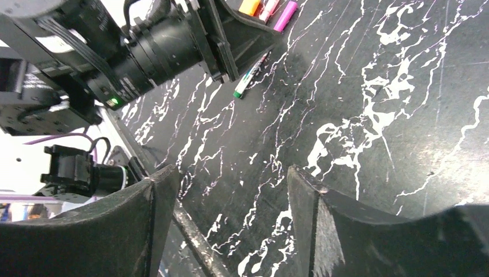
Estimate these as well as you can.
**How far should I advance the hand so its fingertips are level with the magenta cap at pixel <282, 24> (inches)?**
The magenta cap at pixel <282, 24> is 9.5 inches ahead.

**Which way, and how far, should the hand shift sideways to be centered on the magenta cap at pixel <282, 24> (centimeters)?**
6.0 centimeters right, roughly.

